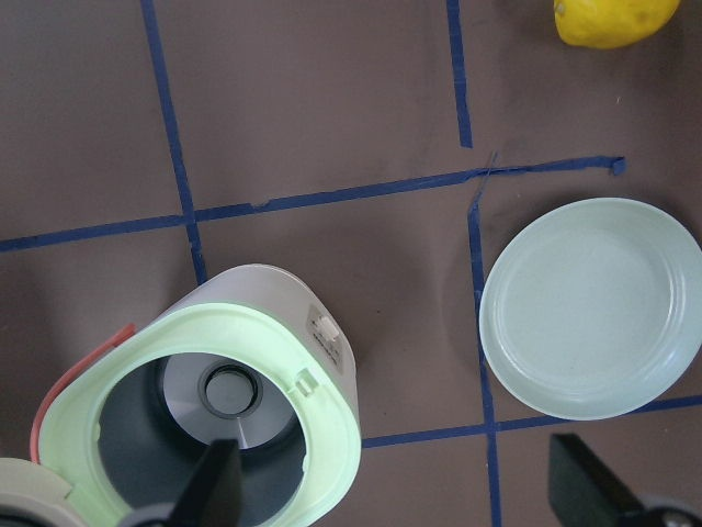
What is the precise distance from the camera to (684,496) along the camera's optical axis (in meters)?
0.501

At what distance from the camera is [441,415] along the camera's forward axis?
48.2cm

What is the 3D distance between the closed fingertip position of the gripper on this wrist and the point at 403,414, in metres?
0.335

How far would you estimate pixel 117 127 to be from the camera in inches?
16.72

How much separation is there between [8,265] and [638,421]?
60.1 centimetres

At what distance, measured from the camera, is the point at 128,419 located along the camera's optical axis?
37.5 centimetres

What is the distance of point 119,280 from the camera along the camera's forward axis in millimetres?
454

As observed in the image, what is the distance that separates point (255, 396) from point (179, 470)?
79 millimetres

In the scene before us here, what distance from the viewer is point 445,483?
497 millimetres

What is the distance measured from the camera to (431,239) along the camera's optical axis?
0.446 m

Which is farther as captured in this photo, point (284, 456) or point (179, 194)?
point (179, 194)

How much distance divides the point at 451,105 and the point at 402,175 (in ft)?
0.228

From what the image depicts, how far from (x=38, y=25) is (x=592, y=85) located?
0.454 metres

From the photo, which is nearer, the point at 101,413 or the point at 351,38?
the point at 101,413

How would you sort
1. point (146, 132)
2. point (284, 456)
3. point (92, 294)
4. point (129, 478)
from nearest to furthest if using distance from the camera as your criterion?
1. point (129, 478)
2. point (284, 456)
3. point (146, 132)
4. point (92, 294)

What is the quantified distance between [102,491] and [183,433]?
0.099m

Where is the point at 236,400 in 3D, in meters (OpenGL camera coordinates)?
(-0.097, -0.112, -0.404)

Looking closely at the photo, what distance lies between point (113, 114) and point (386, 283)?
0.272 metres

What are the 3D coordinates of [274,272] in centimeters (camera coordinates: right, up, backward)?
(-6.6, -1.0, -40.6)

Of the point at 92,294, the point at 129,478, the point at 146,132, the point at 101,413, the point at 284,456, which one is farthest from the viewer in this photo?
the point at 92,294

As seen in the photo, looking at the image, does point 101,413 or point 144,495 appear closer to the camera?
point 101,413

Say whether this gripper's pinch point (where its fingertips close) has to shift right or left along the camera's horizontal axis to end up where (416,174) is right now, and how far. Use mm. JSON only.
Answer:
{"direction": "right", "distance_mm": 39}

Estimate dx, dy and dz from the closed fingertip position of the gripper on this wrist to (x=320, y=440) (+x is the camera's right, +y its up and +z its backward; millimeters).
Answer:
(-34, -52, -154)

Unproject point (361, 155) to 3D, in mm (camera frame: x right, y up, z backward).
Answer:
(3, 89, -430)

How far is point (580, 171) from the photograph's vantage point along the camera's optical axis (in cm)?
43.3

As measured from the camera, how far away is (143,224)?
443 millimetres

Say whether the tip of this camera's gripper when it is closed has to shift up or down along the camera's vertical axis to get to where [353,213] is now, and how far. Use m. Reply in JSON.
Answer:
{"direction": "up", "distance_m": 0.101}
